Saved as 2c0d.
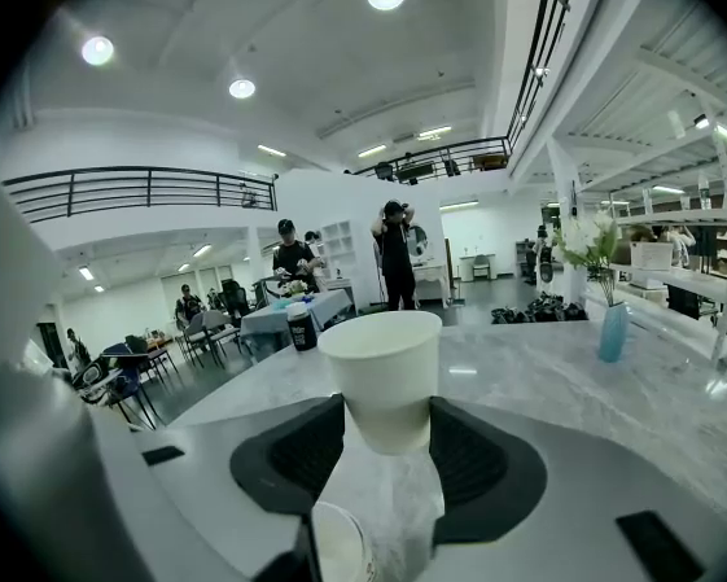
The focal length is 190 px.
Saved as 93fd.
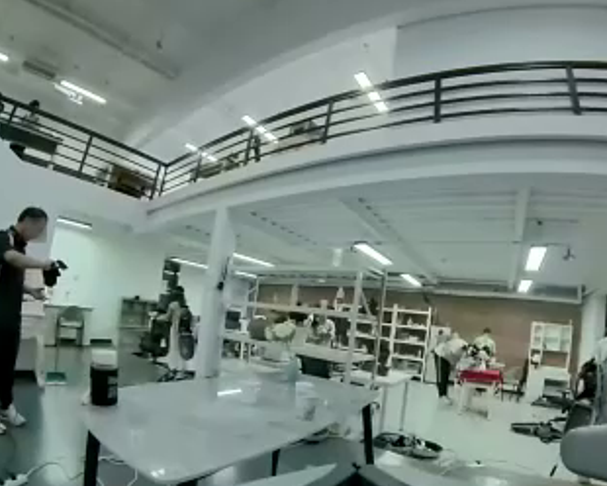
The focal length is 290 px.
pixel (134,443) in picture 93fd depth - 0.5 m.
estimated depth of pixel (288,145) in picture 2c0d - 4.9 m.
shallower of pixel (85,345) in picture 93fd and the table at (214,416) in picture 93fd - The table at (214,416) in picture 93fd.
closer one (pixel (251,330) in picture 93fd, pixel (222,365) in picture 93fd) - Pixel (251,330) in picture 93fd.
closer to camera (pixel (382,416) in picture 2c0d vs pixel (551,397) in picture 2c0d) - Pixel (382,416) in picture 2c0d.
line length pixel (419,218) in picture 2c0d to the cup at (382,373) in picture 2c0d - 3.8 m.
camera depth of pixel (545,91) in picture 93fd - 2.2 m.
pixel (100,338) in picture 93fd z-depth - 4.9 m.
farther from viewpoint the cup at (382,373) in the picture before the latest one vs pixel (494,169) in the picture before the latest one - Pixel (494,169) in the picture before the latest one.
